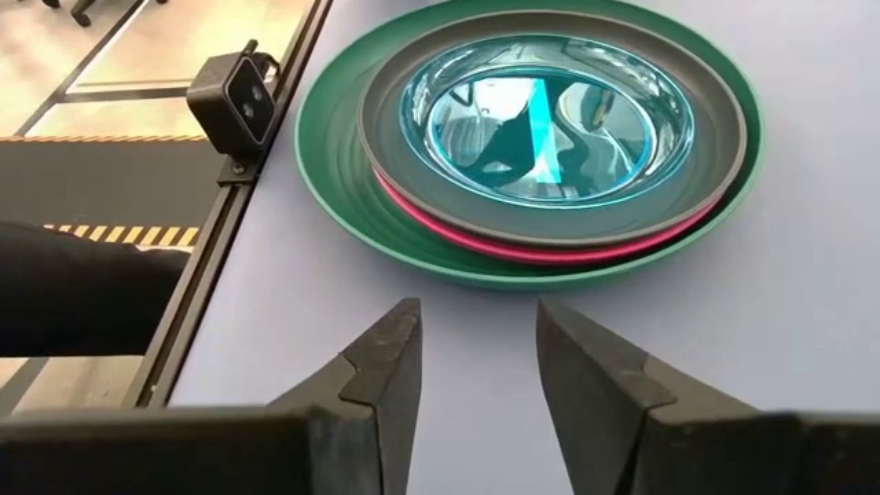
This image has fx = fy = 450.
Prompt: To get my fingers lined up with the pink plate located at [534, 255], which way and how far do I move sideways? A rough figure will do. Tell me briefly.
Response: Roughly 30 mm to the right.

Prompt: depth from camera for the dark grey plate located at [715, 151]
A rough figure will do. Tell me briefly.
Response: Close to 221 mm.

Prompt: How big a vertical shift, in the tool frame, aims the gripper at the green plate located at [344, 179]? A rough figure will do. Tell me briefly.
Response: Approximately 4 mm up.

Prompt: Test item: indicate whether the green plate located at [344, 179] is located left or right of the gripper. Tell me briefly.
Response: I'm going with left.

Prompt: Should the end effector go left or right so it's aligned with the dark grey plate located at [715, 151]? Tell me briefly.
Response: From what I can see, right.

Prompt: Is the gap between the fingertips and the blue plate located at [552, 117] smaller than 260 mm?
Response: Yes

Prompt: i need the depth for the green plate located at [344, 179]
A rough figure will do. Tell me briefly.
Response: That's 251 mm.

Prompt: How far above or below the gripper's pointing line is the dark grey plate located at [715, 151] in the wrist camera image? A rough figure will do. Tell me briefly.
Response: 23 mm up relative to the gripper axis.

